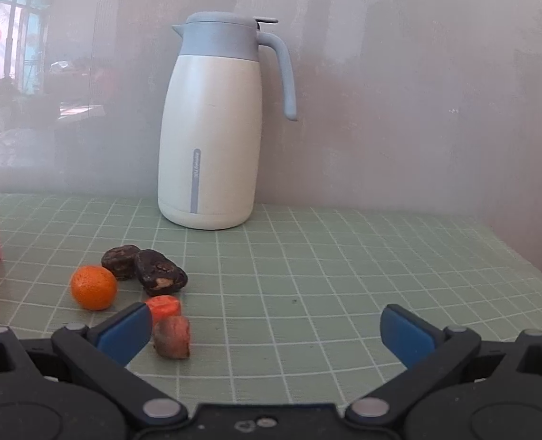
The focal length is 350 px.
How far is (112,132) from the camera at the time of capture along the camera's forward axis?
0.483 metres

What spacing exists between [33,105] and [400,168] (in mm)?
614

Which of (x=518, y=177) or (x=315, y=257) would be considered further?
(x=518, y=177)

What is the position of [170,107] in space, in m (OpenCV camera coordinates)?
(-0.118, -0.133, 0.391)

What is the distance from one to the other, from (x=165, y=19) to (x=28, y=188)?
34.7cm

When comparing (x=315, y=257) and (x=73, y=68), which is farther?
(x=73, y=68)

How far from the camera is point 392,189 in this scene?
1.916ft

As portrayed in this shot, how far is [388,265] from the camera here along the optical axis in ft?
1.320

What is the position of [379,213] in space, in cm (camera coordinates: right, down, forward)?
(17.8, -1.1, 56.1)

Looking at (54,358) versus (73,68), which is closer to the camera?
(54,358)

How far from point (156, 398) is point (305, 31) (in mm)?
523

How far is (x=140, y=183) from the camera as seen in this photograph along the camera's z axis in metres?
0.519

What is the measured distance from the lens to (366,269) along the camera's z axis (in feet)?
1.266

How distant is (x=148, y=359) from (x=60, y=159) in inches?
15.89

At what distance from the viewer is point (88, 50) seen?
1.412ft

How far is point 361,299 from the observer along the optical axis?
0.329 metres

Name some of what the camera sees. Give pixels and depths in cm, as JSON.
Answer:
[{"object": "green gridded table", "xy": [371, 271], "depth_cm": 38.4}, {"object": "tangerine", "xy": [94, 288], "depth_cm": 24.6}]

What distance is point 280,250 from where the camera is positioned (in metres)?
0.403
